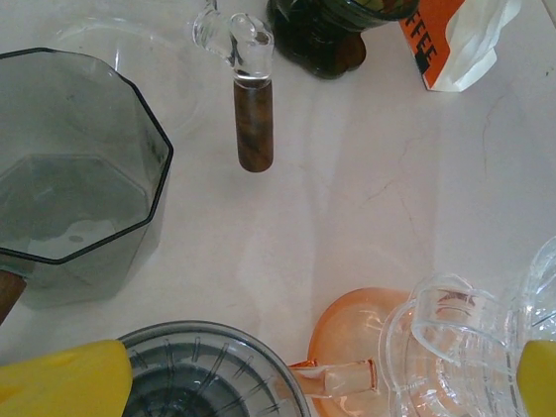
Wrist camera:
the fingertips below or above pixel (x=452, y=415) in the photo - above
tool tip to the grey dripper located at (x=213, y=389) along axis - 5.8 centimetres
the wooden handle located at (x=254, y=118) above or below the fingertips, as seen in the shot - above
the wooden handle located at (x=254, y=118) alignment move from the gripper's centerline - left 3.7 centimetres, up 2.8 centimetres
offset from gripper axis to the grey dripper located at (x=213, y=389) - left 5.0 centimetres, down 8.0 centimetres
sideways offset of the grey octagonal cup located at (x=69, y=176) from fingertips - left 14.6 centimetres
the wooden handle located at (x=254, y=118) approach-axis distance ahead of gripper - 14.5 centimetres
